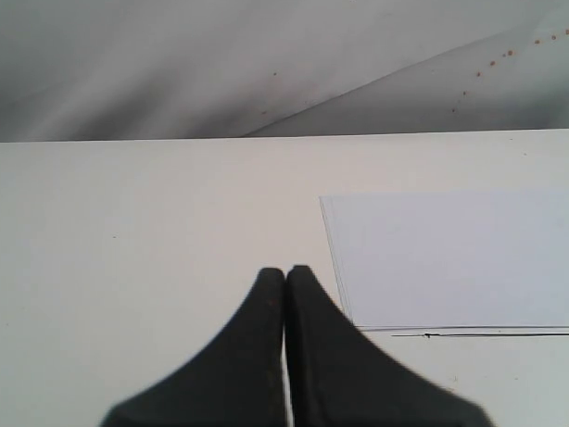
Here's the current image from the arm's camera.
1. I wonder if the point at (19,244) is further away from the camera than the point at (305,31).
No.
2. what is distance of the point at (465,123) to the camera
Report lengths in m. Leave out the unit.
0.82
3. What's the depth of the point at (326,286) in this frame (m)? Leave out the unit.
0.42
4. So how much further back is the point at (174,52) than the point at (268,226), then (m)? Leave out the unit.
0.20
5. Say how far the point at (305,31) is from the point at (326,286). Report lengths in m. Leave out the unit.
0.43
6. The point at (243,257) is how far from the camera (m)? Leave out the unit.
0.45
